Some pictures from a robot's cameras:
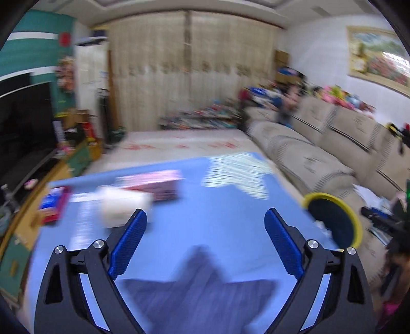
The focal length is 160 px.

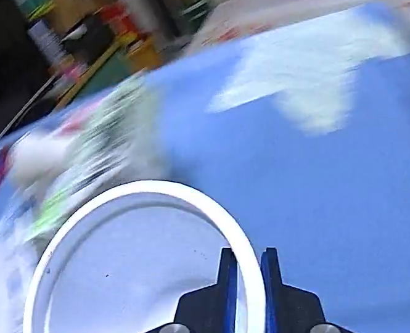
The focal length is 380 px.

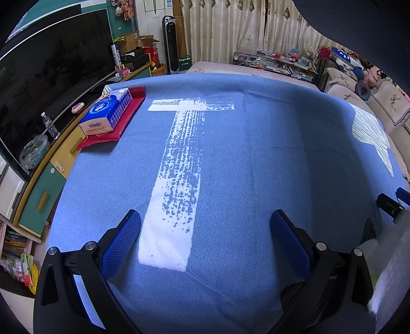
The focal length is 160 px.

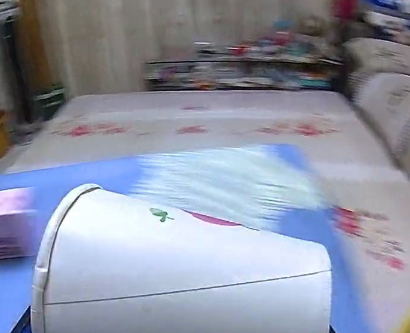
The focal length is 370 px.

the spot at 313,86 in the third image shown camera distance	1.55 m
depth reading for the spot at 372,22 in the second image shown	0.34 m
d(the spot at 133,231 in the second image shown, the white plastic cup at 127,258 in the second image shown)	0.01 m
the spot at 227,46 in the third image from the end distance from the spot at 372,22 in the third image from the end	0.17 m
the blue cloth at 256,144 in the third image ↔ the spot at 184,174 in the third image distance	0.08 m
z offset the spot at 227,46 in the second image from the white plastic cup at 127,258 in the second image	0.27 m
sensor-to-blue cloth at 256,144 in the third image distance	0.15 m
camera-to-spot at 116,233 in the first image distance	0.08 m
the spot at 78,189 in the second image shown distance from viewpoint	0.24 m
